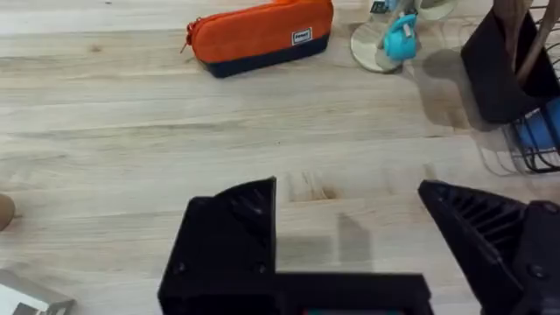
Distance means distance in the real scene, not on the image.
Prompt: The spot at pixel (274, 36) to the spot at pixel (402, 190), how far?
Response: The spot at pixel (274, 36) and the spot at pixel (402, 190) sit about 314 millimetres from each other.

Prompt: What's the camera depth reading for the spot at pixel (123, 80)?
Response: The photo places the spot at pixel (123, 80) at a depth of 536 millimetres.

Prompt: Please determine how far apart the spot at pixel (39, 197) and the spot at pixel (123, 80) are.
Response: A straight line from the spot at pixel (39, 197) to the spot at pixel (123, 80) would be 220 millimetres long.

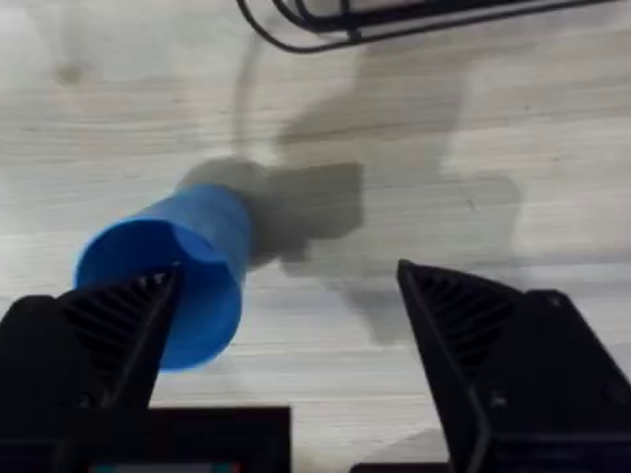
Prompt: The cup at (204, 310) to the spot at pixel (604, 22), how far?
Response: The cup at (204, 310) and the spot at pixel (604, 22) sit about 263 millimetres from each other.

Prompt: What's the camera depth reading for the cup at (204, 310)?
Response: The photo places the cup at (204, 310) at a depth of 263 millimetres.

Prompt: Please determine how far apart the spot at pixel (271, 40) and the spot at pixel (384, 143) are.
Response: A straight line from the spot at pixel (271, 40) to the spot at pixel (384, 143) would be 88 millimetres long.

